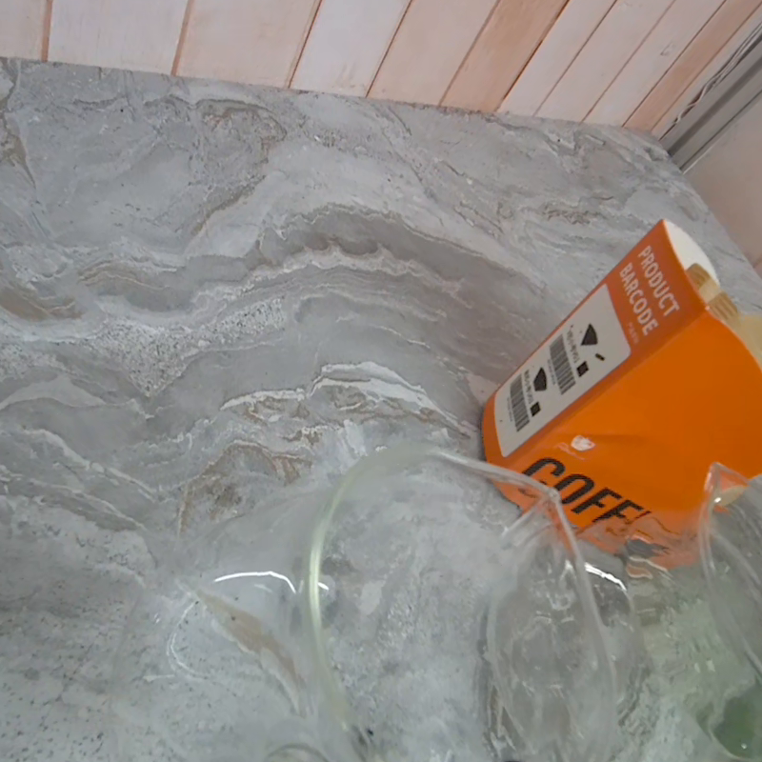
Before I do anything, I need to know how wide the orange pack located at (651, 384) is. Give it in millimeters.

Approx. 106 millimeters.

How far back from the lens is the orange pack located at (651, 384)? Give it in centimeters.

Approx. 25.2 centimeters.

